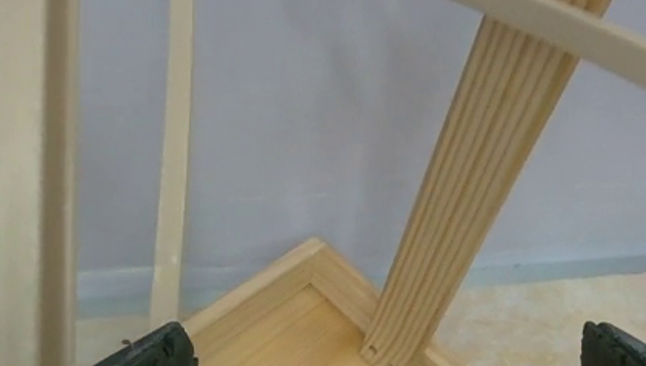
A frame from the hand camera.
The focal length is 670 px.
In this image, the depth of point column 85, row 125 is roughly 19.1 in.
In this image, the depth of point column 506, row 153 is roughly 13.2 in.
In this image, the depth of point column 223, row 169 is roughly 21.2 in.
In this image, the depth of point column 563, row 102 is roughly 20.8 in.
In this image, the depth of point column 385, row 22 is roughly 18.5 in.
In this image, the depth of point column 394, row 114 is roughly 20.8 in.
